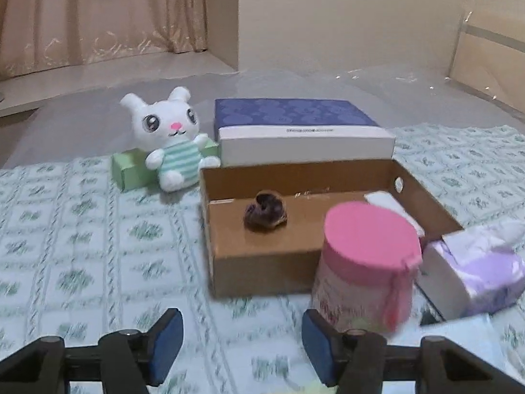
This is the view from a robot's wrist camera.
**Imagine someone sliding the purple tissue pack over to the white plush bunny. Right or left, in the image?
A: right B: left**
B

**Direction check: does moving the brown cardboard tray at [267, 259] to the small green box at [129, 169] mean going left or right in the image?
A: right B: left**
B

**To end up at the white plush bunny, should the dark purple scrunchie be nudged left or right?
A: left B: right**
A

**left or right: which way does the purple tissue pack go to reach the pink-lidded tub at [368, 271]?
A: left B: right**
A

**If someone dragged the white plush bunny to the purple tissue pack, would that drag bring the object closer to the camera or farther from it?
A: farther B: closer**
B

